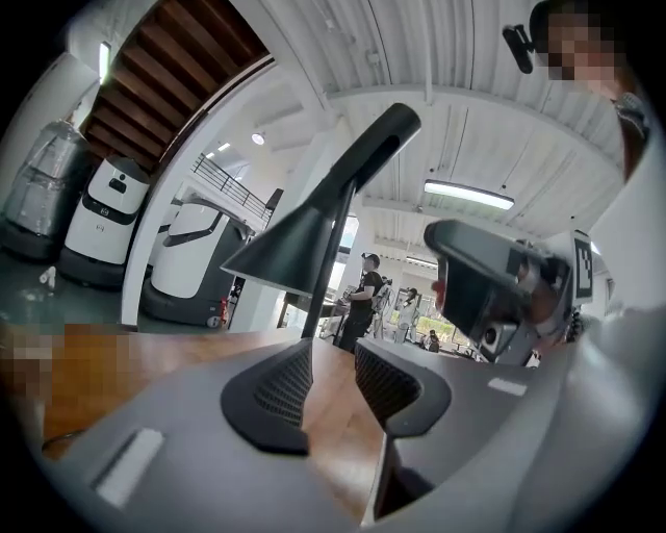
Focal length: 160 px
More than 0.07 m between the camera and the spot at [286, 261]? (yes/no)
Yes
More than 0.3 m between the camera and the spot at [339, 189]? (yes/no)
No
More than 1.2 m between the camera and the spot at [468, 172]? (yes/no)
Yes
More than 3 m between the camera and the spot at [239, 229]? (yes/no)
No
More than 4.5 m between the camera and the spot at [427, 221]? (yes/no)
No
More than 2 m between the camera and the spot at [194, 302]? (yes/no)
No
